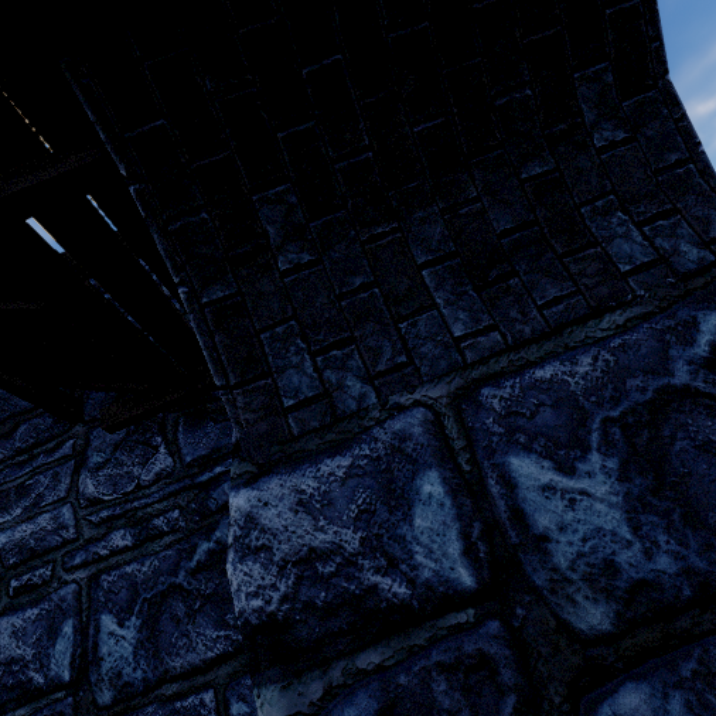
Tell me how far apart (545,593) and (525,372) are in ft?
2.28

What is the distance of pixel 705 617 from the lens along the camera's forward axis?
3.97 ft

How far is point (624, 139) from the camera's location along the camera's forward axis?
73.2 inches

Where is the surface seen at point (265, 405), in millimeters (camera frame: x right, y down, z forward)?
(-345, 177, 1665)

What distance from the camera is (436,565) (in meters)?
1.35

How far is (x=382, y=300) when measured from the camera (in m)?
1.77

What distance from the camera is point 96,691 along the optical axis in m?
2.72

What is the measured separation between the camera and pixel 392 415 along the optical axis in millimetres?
1599

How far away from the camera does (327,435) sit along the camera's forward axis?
1.60 metres

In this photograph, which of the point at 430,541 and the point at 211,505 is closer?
the point at 430,541

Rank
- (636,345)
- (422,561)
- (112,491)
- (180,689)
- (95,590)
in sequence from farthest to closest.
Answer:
(112,491) → (95,590) → (180,689) → (636,345) → (422,561)

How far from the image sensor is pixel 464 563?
4.41 feet

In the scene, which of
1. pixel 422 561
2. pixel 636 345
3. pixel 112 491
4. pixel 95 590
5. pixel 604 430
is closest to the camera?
pixel 422 561

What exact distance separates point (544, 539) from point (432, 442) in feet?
1.42

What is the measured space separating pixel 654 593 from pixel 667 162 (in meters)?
1.61

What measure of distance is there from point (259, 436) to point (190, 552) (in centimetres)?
194

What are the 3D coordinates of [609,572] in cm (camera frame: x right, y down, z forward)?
(71, 60, 129)

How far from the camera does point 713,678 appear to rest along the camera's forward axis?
1150 millimetres

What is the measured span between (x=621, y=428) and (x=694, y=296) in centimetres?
60

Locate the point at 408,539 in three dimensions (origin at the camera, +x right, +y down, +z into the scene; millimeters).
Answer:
(154, 564, 1398)

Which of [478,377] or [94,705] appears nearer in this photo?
[478,377]

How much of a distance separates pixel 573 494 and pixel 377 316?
2.95 feet

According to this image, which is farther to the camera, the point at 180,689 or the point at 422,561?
the point at 180,689
